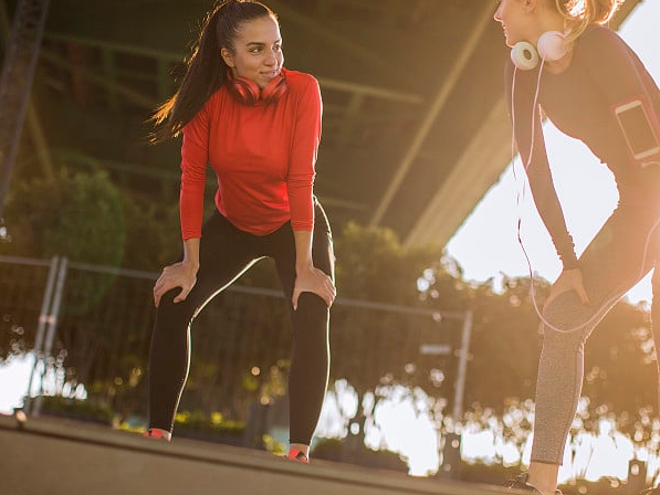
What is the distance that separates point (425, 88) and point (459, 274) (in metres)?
3.05

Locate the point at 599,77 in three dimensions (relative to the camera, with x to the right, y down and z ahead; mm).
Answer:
(710, -447, 2314)

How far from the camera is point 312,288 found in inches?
105

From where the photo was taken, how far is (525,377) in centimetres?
1279

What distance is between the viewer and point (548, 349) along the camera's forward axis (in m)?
2.38

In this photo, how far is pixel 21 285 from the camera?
12049 millimetres

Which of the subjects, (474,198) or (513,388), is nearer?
(513,388)

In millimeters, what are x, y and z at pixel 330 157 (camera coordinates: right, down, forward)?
(1, -1861, 18297)

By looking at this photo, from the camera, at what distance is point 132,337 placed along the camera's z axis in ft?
41.0

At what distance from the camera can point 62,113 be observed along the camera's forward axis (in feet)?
61.6

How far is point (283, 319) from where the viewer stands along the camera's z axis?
12.7 m

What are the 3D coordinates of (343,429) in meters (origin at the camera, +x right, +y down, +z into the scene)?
(0.18, 2.39, 11.70)

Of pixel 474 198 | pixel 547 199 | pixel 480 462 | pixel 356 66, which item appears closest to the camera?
pixel 547 199

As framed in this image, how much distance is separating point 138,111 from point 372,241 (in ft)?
22.1

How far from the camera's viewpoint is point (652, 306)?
2.42 meters

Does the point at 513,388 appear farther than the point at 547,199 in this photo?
Yes

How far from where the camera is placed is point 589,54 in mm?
2337

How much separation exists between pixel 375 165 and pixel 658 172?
52.4 ft

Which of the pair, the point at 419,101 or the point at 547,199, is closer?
the point at 547,199

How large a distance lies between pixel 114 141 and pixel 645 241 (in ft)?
58.1

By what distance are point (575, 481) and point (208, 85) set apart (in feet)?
27.4

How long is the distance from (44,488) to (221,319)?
11090mm

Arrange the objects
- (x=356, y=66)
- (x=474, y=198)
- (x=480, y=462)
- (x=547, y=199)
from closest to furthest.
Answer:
(x=547, y=199) < (x=480, y=462) < (x=356, y=66) < (x=474, y=198)
